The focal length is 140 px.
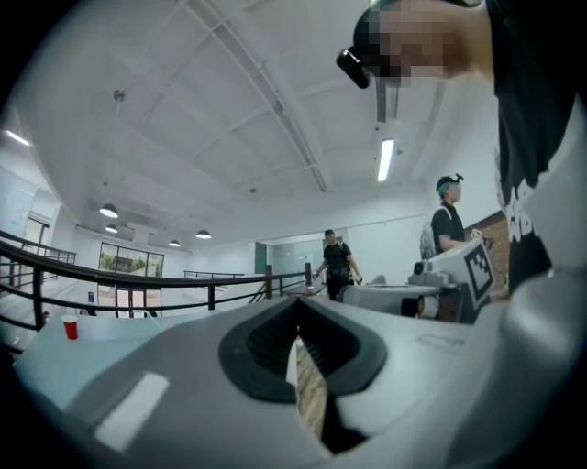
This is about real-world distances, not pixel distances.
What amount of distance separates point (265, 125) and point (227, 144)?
1.038 metres

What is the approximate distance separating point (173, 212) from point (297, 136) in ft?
20.442

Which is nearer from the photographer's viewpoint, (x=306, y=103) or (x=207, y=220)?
(x=306, y=103)

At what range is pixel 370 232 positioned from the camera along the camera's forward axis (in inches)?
155.96

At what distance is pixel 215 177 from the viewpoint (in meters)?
3.858

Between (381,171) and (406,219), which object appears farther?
(406,219)

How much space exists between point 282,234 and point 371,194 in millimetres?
3314

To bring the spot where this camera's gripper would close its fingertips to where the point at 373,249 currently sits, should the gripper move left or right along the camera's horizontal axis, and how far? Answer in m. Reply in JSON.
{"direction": "right", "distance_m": 2.381}

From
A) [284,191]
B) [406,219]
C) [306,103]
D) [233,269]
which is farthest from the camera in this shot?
[233,269]

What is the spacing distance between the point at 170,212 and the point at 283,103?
21.406 ft

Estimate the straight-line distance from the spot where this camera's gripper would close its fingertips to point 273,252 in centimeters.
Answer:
739.4

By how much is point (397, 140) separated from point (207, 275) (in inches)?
344.27

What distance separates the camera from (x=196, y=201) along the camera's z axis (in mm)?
4779

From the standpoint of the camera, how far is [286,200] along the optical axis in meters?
5.158

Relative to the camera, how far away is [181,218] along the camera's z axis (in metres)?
5.621

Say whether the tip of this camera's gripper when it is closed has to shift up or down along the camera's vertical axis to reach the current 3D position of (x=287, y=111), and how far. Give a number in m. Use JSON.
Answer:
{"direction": "up", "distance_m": 2.043}

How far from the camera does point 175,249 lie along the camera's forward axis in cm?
611.1

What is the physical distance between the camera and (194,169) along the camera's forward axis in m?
3.335

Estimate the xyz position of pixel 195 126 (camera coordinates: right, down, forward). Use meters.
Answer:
(-2.145, -2.226, 2.180)

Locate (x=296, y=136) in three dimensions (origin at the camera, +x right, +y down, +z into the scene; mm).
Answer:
(35, -2008, 2628)

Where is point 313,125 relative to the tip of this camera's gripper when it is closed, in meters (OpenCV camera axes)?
(0.365, -2.190, 2.328)

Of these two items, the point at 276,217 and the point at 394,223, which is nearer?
the point at 394,223

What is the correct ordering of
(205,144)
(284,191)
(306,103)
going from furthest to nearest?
(284,191) > (205,144) > (306,103)

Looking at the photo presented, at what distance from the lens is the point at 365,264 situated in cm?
385.8

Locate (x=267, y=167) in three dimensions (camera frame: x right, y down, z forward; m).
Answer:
(-0.781, -1.763, 3.660)

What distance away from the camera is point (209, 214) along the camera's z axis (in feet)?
19.650

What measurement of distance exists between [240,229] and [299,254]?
3055 millimetres
